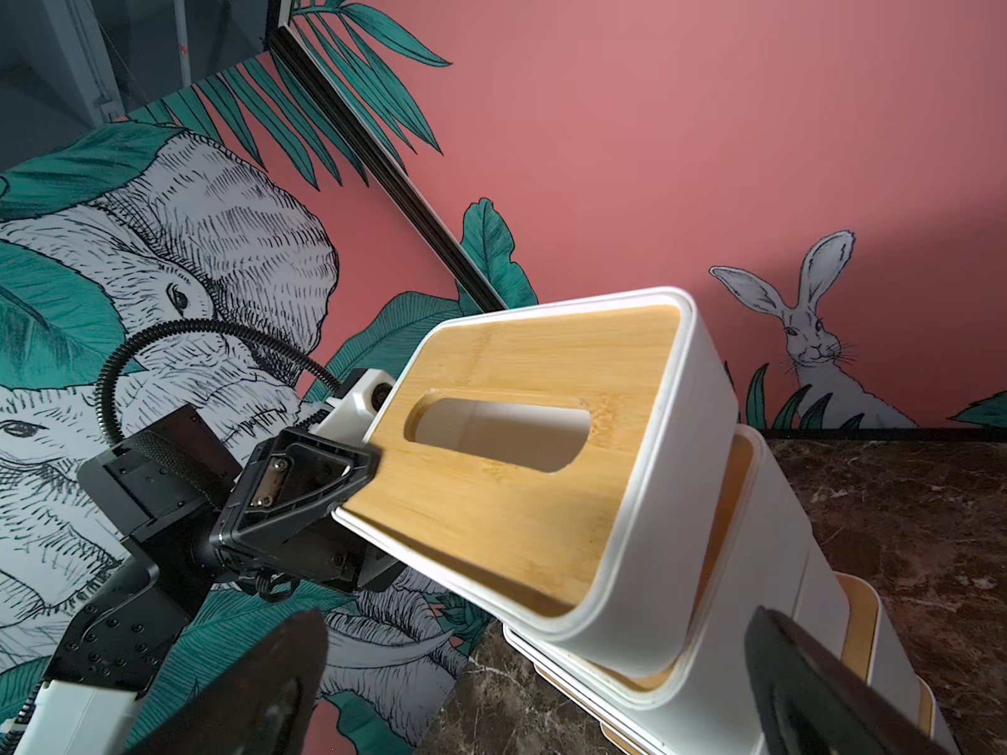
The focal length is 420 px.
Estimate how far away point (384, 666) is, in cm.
74.8
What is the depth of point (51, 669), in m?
0.25
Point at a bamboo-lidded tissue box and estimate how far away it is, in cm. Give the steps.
Location: (547, 514)
Opposite edges: (495, 613), (624, 293)
Apparent size = sqrt((624 - 495)^2 + (613 - 293)^2) = 345 px
Physical size: about 12.5 cm
Distance from the camera = focal length * physical size / apparent size = 420 * 12.5 / 345 = 15.2 cm
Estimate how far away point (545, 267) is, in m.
0.77
